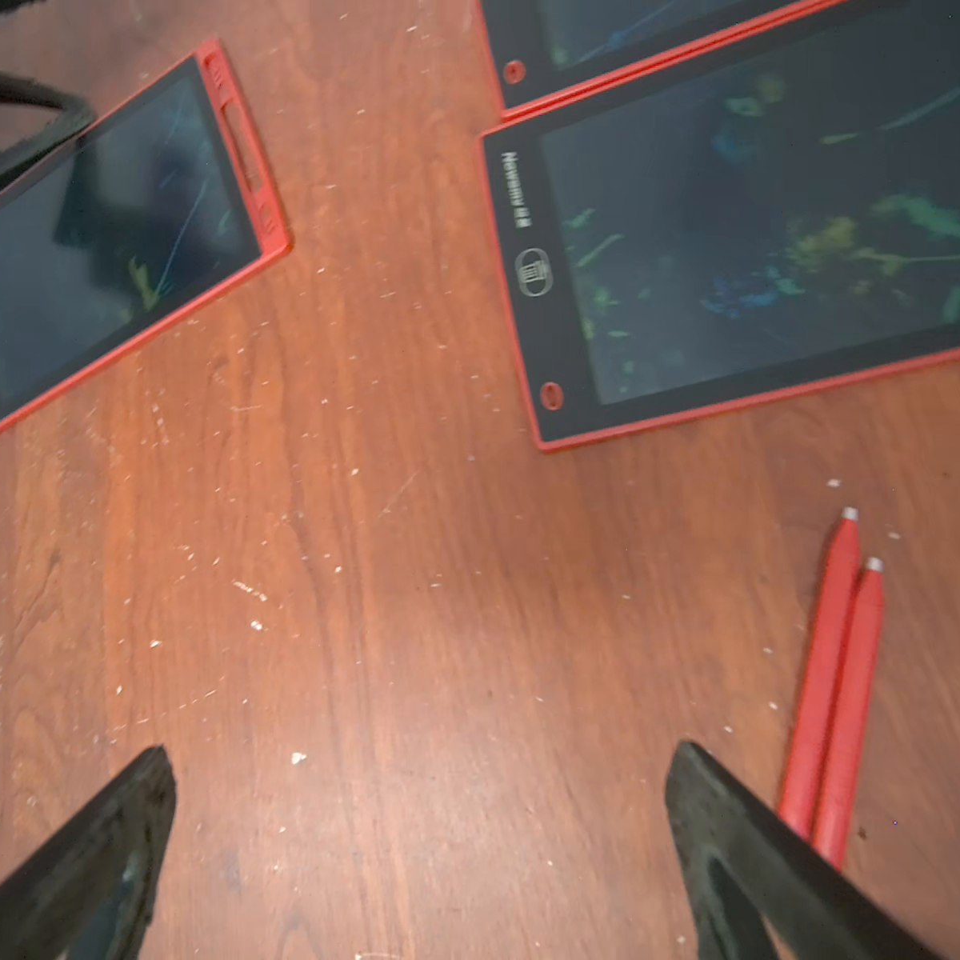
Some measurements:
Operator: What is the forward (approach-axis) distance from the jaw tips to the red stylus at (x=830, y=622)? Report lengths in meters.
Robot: 0.081 meters ahead.
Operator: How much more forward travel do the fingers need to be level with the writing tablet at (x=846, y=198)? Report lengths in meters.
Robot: That'd be 0.169 meters.
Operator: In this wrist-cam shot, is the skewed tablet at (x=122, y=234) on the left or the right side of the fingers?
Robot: I'd say left.
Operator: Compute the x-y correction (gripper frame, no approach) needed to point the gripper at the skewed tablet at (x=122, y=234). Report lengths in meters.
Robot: Move the gripper 0.175 meters to the left and 0.065 meters up.
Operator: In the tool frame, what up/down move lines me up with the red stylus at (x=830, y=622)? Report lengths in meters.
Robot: The up/down offset of the red stylus at (x=830, y=622) from the tool axis, in the gripper's own frame, is 0.036 meters down.
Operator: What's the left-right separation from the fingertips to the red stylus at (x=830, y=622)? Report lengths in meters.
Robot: Just about 0.135 meters to the right.
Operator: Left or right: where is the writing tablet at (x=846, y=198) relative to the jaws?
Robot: Should be right.
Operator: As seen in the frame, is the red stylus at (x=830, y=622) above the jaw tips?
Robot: Yes.
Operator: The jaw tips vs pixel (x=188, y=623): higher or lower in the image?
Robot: In the image, the jaw tips appear lower than pixel (x=188, y=623).
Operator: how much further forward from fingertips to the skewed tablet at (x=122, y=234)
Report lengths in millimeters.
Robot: The skewed tablet at (x=122, y=234) is 260 millimeters ahead.
